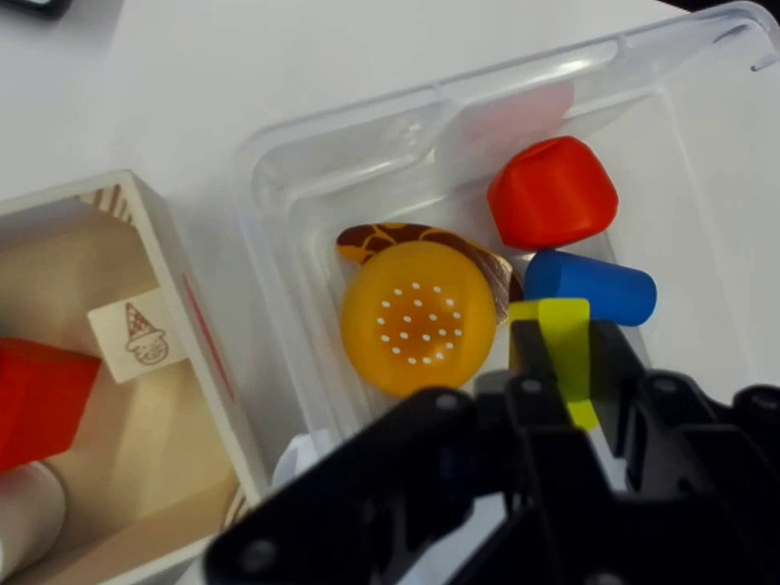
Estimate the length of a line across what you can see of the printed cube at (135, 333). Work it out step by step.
True size ≈ 2.9 cm
Edge pixels: (123, 300), (149, 371)
Size in pixels = √((149 - 123)² + (371 - 300)²) = 76 px
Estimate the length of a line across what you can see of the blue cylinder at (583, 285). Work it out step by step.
True size ≈ 6.7 cm
Edge pixels: (526, 271), (656, 305)
Size in pixels = √((656 - 526)² + (305 - 271)²) = 134 px
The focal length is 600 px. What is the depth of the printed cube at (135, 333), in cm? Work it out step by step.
Distance = focal length × true size / size in pixels = 600 × 2.9 / 76 = 22.9 cm
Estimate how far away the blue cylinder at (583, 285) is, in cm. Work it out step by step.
Distance = focal length × true size / size in pixels = 600 × 6.7 / 134 = 30.0 cm
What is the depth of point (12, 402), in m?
0.21
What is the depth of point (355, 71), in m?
0.29
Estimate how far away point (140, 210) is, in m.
0.20
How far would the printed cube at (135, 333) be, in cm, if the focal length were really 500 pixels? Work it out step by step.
Distance = focal length × true size / size in pixels = 500 × 2.9 / 76 = 19.1 cm
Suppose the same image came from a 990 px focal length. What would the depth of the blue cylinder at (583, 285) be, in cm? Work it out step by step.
Distance = focal length × true size / size in pixels = 990 × 6.7 / 134 = 49.5 cm
